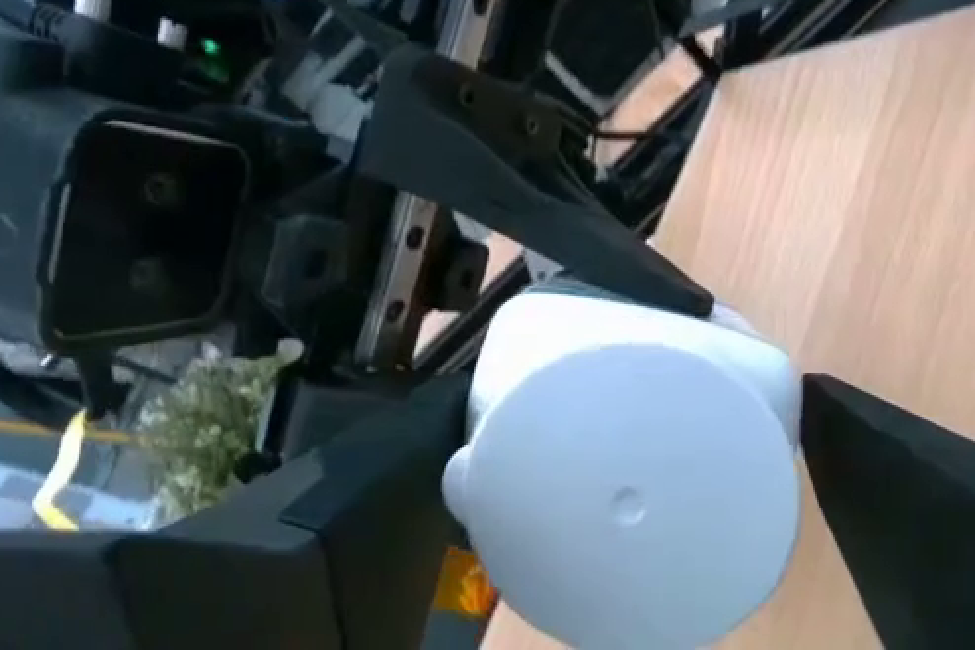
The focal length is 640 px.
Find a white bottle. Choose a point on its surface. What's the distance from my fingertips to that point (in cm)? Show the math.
Where the fingertips would meet: at (633, 412), depth ~ 11.0 cm
White bottle: at (622, 483), depth ~ 7.3 cm
Forward = object depth - fingertip depth = 7.3 - 11.0 = -3.7 cm
Right of the fingertips ~ -0.5 cm
Down from the fingertips ~ 0.2 cm
Total distance = sqrt(forward**2 + right**2 + down**2) = sqrt((-3.7)**2 + (-0.5)**2 + 0.2**2) = 3.7 cm
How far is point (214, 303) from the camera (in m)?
0.149
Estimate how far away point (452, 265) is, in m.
0.180
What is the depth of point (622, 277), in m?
0.125
